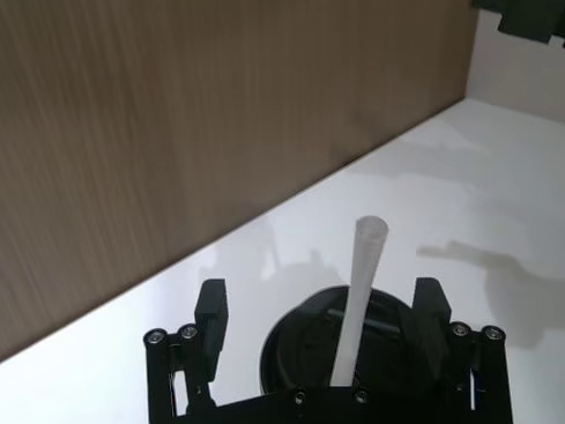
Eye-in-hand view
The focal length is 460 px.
> Is the surface at 176,304 more distant from the camera than 83 centimeters? True or false?
false
> Need depth of the surface at 77,259 from the camera.
38 centimeters
> Estimate the distance between the camera and the surface at 183,165.
42 centimeters
> Would you say the surface at 506,279 sits under 30 centimeters away from the camera? True or false?
false
